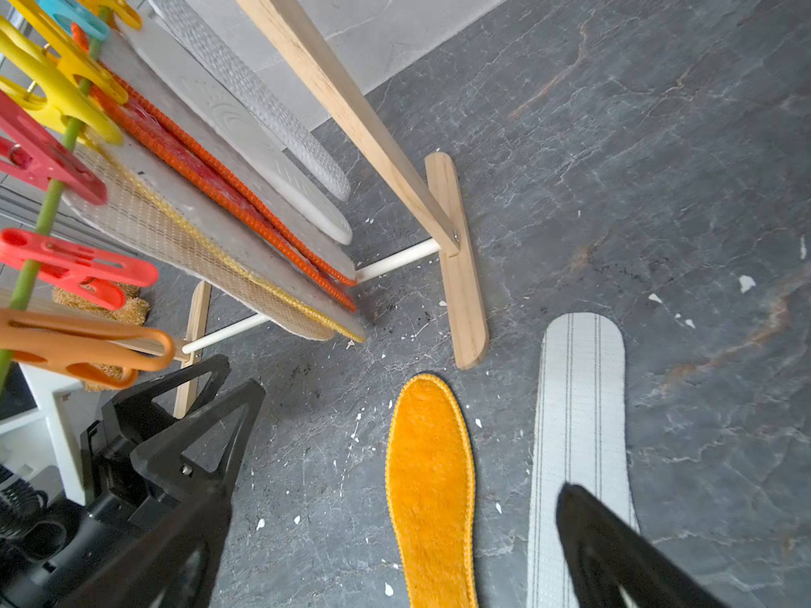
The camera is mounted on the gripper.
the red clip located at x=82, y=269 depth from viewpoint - 13.9 centimeters
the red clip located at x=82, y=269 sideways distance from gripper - 12.9 centimeters left
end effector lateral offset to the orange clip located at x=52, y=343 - 12.2 centimeters left
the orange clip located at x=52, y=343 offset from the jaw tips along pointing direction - 3.8 centimeters
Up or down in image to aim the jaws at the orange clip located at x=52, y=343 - Up
